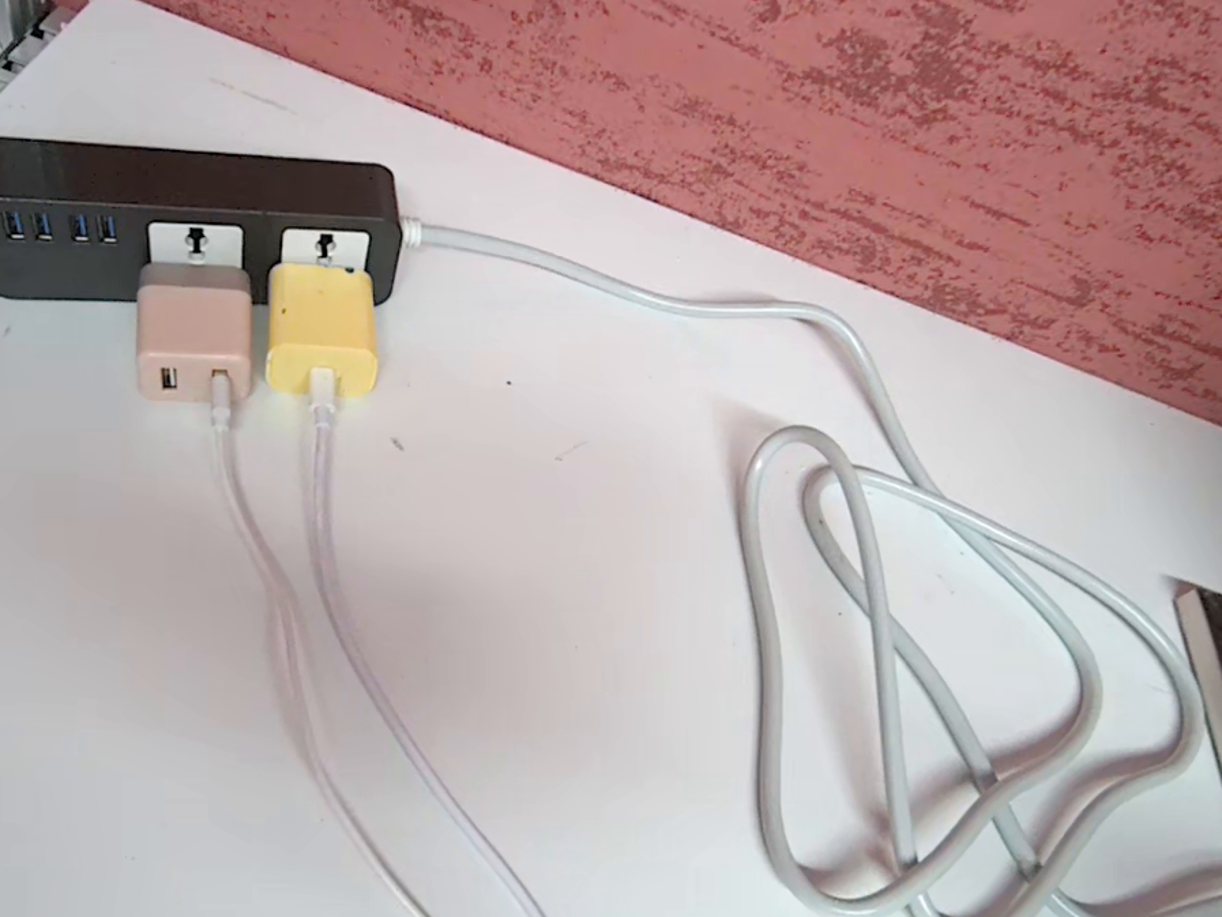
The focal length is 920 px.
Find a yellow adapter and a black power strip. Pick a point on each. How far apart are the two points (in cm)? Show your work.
Yellow adapter: at (318, 301), depth ~ 36.6 cm
Black power strip: at (72, 210), depth ~ 33.5 cm
Offset in the image plane ~ 8.7 cm
Depth offset = 36.6 - 33.5 = 3.1 cm
Total distance = sqrt(offset in the image plane**2 + depth offset**2) = sqrt(8.7**2 + 3.1**2) = 9.2 cm
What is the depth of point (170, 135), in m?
0.435
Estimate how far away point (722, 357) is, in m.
0.445
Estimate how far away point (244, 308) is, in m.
0.354
